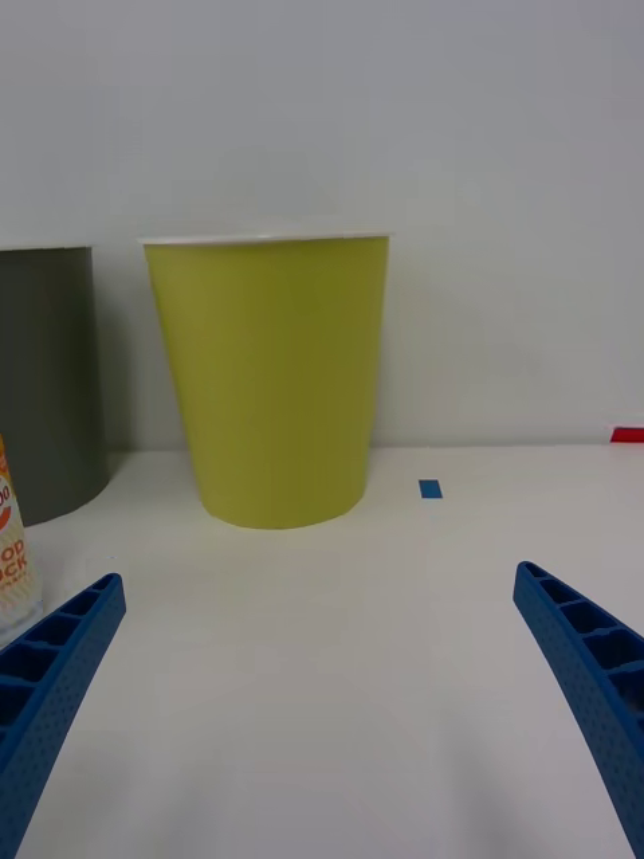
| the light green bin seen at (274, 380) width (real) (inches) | 6.7 |
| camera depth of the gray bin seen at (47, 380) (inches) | 16.9 |
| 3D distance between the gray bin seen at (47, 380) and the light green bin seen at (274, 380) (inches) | 7.7 |
